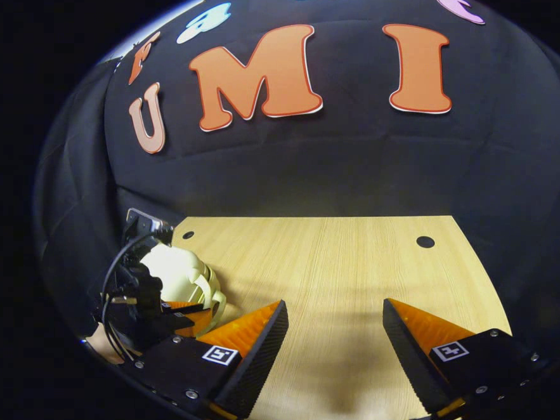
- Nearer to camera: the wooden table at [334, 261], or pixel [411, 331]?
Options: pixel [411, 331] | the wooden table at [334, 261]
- pixel [411, 331]
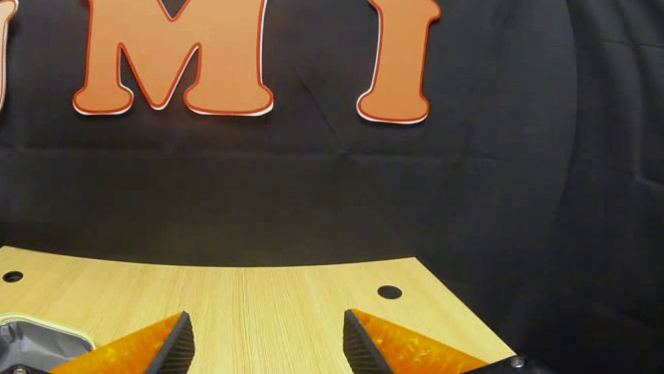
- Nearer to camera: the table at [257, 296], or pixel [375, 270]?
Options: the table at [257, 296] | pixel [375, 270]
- the table at [257, 296]
